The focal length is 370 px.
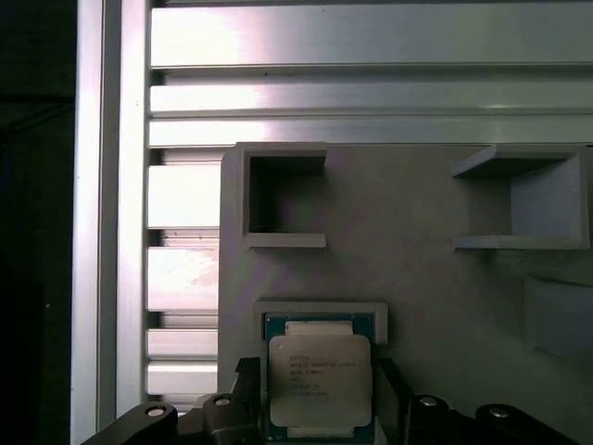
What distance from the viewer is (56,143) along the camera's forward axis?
103.3cm

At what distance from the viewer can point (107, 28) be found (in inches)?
7.23

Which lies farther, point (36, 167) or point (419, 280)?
point (36, 167)

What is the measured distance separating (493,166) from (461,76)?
59 millimetres

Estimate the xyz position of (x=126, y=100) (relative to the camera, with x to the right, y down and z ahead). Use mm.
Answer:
(-84, -63, 183)

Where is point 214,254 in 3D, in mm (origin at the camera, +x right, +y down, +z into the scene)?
(-39, 14, 179)

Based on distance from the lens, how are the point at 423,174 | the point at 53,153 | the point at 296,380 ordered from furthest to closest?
1. the point at 53,153
2. the point at 423,174
3. the point at 296,380

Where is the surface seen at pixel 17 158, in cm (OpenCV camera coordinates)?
(-79.2, -19.5, 103.7)

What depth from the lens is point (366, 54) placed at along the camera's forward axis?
0.18 metres

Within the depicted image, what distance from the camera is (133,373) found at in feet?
0.58

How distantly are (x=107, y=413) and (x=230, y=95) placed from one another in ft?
0.55

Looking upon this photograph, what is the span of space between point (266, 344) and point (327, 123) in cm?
10.7

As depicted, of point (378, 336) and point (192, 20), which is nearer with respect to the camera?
point (378, 336)

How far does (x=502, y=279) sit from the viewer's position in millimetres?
168

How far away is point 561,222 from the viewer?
136mm

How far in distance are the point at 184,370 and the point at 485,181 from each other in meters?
0.17

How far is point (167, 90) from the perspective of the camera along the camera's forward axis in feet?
0.60

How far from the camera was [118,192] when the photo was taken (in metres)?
0.18

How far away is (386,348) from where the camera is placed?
0.17 metres

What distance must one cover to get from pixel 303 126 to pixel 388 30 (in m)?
0.06

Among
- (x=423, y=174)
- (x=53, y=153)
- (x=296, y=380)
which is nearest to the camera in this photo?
(x=296, y=380)

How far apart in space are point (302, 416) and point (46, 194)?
1.14m
